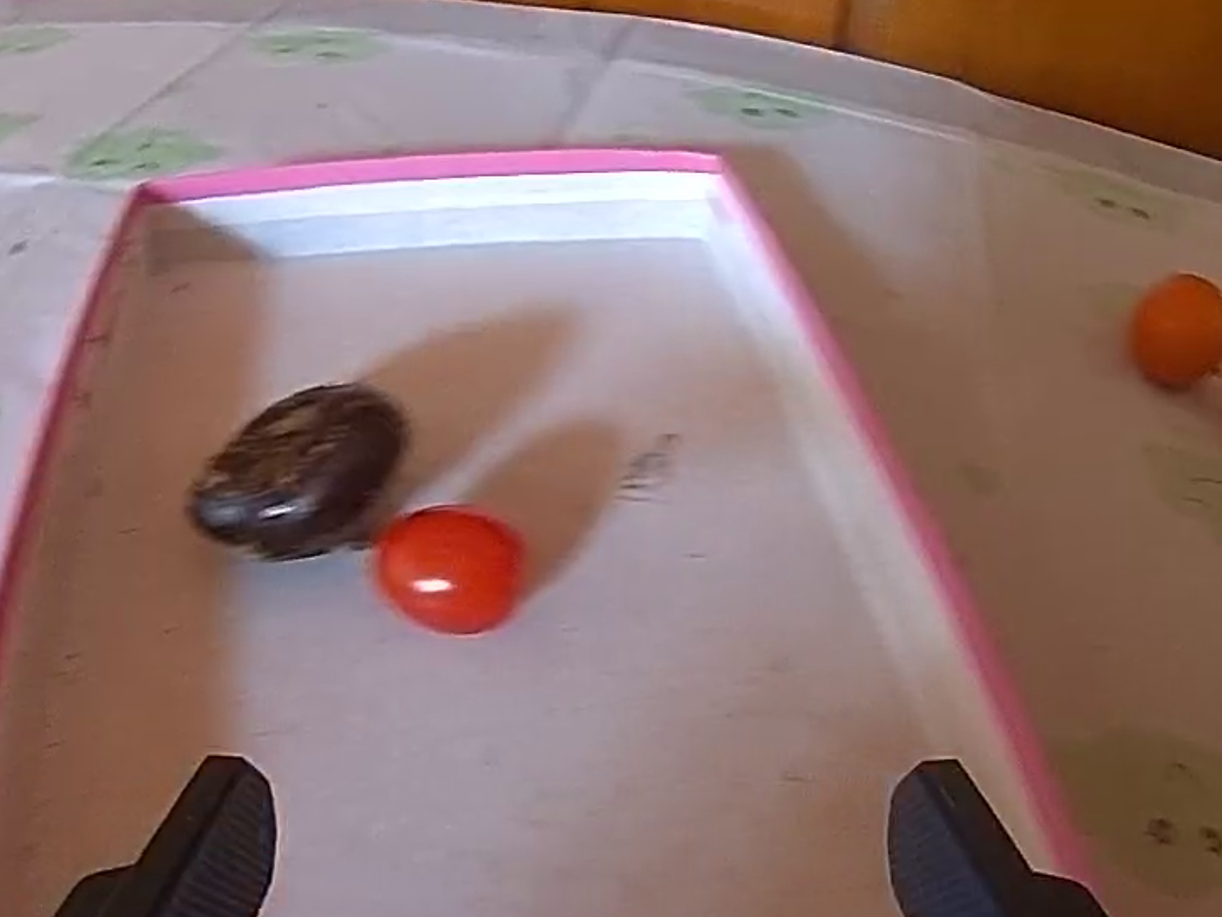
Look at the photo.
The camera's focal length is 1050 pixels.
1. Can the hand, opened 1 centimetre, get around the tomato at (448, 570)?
Nope.
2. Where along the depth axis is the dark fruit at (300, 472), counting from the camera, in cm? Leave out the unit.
20.9
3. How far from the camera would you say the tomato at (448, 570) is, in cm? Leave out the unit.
20.5
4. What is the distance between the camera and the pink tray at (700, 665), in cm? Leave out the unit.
21.8
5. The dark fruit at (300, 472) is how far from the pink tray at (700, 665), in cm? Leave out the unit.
9.3
